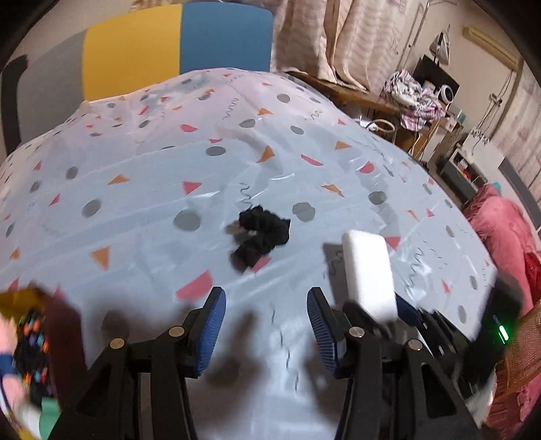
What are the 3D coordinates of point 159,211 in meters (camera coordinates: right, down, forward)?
(-0.122, -0.029, 0.214)

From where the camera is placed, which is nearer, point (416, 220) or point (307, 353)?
point (307, 353)

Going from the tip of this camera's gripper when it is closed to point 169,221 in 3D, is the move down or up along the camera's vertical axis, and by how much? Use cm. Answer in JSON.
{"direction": "up", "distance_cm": 5.1}

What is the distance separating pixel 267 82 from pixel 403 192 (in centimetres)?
40.9

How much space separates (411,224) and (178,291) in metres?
0.34

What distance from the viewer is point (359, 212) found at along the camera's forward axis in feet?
0.90

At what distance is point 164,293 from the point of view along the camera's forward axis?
16.6 cm

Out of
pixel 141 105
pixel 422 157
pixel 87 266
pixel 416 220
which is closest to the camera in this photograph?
pixel 87 266

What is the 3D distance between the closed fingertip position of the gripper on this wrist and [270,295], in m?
0.06

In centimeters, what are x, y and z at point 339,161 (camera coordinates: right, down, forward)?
(13.2, -13.5, 33.7)

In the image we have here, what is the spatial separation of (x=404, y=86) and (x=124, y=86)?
1.68 meters

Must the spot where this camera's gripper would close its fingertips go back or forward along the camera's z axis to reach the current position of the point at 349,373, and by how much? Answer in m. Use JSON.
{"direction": "back", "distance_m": 0.068}

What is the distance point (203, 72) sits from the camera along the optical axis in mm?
471

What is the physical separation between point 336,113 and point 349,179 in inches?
9.55

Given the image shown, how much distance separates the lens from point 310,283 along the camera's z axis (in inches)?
7.93

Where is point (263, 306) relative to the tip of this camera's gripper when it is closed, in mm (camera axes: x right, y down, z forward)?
(-2, 27, 49)

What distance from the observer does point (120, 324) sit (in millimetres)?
138

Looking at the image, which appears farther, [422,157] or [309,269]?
[422,157]

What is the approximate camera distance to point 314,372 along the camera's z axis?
0.15 meters

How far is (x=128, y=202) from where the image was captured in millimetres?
213

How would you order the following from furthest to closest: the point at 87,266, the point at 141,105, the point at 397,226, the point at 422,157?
the point at 422,157, the point at 141,105, the point at 397,226, the point at 87,266

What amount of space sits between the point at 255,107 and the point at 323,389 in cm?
46.0

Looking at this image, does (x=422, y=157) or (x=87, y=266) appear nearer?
(x=87, y=266)

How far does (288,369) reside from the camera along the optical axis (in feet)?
0.49

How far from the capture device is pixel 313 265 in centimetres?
21.4

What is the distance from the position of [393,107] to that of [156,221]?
121.6 cm

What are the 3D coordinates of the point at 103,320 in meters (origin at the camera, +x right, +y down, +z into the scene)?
(-0.148, 0.075, 0.135)
